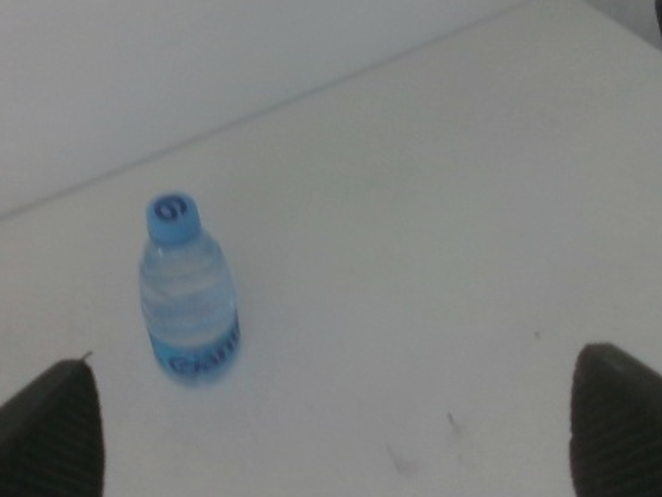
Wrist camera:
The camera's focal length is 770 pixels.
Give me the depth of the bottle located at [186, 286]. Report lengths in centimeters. about 47.4 cm
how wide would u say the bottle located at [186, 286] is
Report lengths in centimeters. about 5.9 cm
